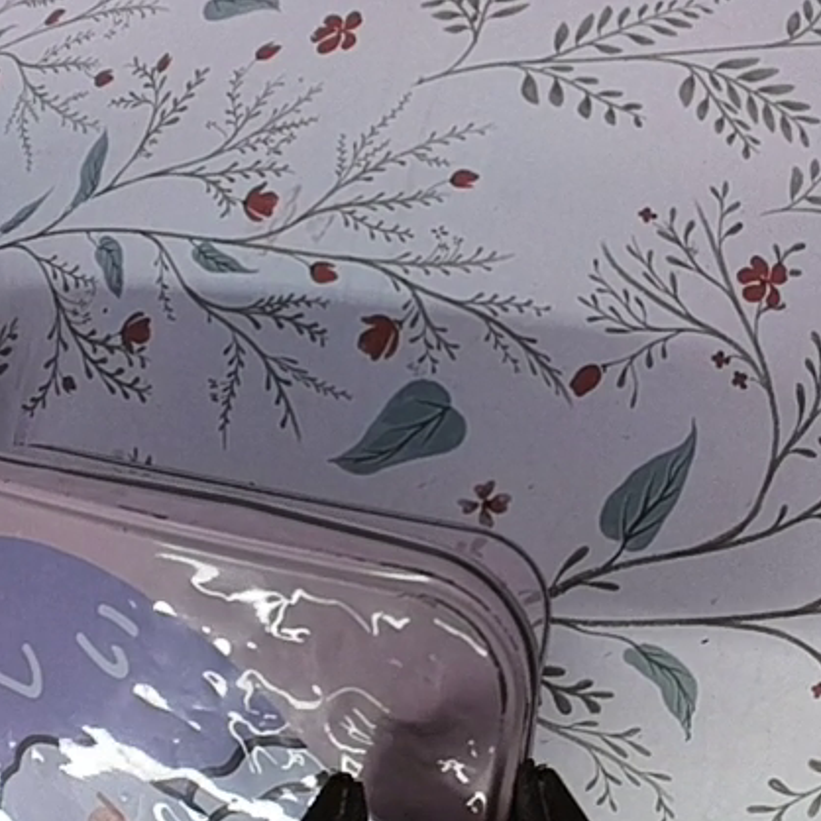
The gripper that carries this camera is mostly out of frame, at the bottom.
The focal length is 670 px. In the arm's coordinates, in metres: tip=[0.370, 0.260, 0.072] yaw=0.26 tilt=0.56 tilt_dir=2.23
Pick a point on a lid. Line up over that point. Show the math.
Lid: pixel (103, 684)
Going straight down, the gripper lands at: (444, 790)
Offset right in the image: about -0.063 m
Offset up in the image: about 0.013 m
Image right, in the arm's axes = (cos(yaw), sin(yaw)) = (cos(0.26), sin(0.26)) = (0.966, 0.257)
Image up, in the arm's axes = (-sin(yaw), cos(yaw)) = (-0.257, 0.966)
Move = offset right * image right + offset up * image up = -0.063 * (0.966, 0.257) + 0.013 * (-0.257, 0.966) = (-0.064, -0.004) m
New position = tip + move = (0.370, 0.260) + (-0.064, -0.004) = (0.306, 0.256) m
Length of the move = sqrt((-0.064)^2 + (-0.004)^2) = 0.064 m
Lined up before moving (within 0.02 m)? 0.064 >= 0.02, so no
